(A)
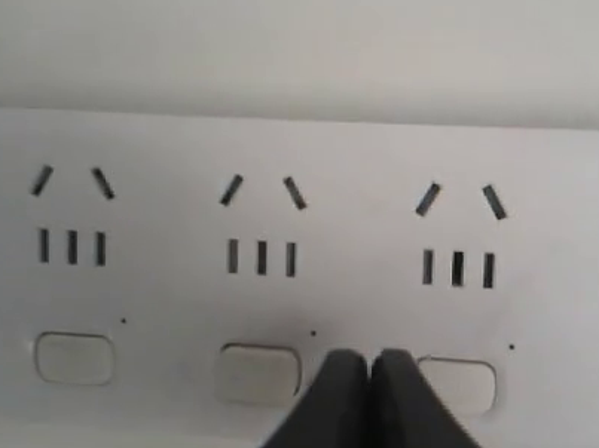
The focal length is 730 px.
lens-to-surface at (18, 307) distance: 0.172 metres
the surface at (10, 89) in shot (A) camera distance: 0.181 metres
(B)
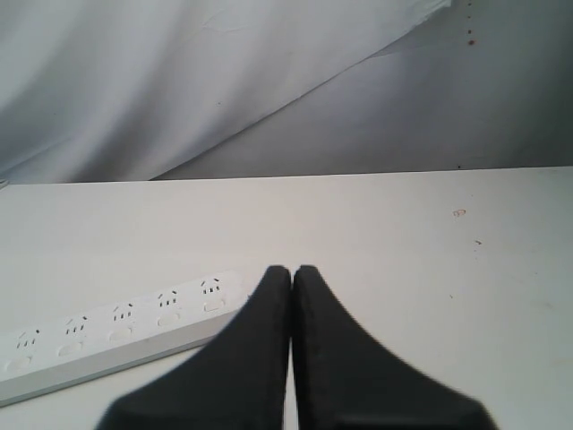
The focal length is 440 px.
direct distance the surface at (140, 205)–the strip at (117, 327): 0.340 metres
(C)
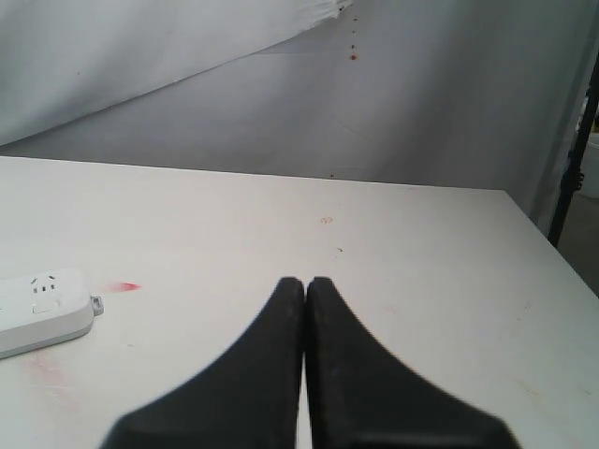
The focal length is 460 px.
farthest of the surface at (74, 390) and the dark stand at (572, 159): the dark stand at (572, 159)
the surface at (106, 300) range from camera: 0.420 metres
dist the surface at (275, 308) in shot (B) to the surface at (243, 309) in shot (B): 0.006 metres
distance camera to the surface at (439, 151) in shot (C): 0.946 metres
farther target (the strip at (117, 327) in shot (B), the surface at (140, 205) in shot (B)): the surface at (140, 205) in shot (B)
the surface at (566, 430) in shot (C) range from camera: 0.327 metres
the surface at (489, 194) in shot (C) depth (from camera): 0.694 metres
